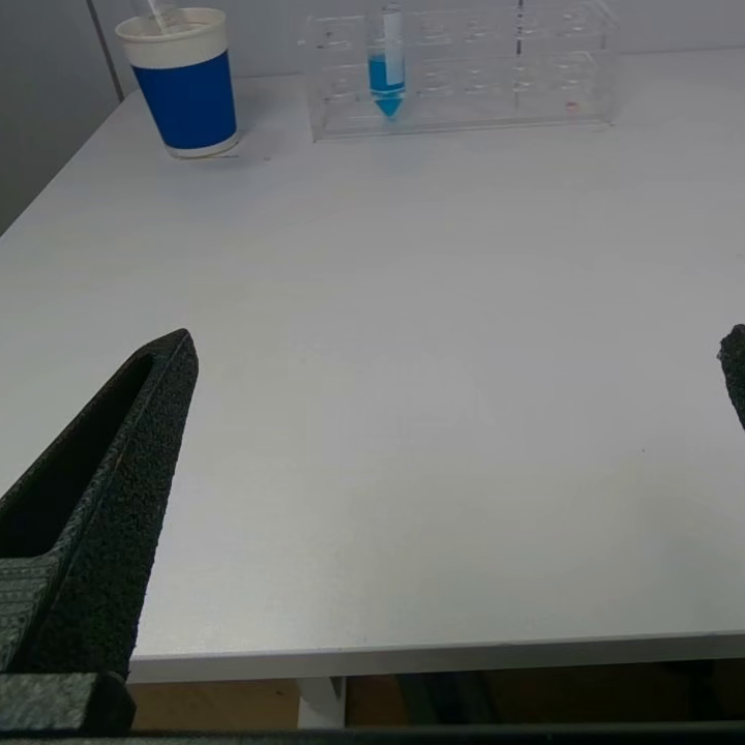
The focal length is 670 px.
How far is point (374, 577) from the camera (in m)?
0.237
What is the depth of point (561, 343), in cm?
32.7
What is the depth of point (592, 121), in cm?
52.9
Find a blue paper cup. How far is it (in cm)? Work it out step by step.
Position in the image: (179, 58)
Opposite edges: (140, 88), (231, 78)
Size in the image = √((231 - 140)² + (88 - 78)²) = 92 px
True size ≈ 6.6 cm
Depth = focal length × true size / size in the image = 670 × 6.6 / 92 = 48.1 cm
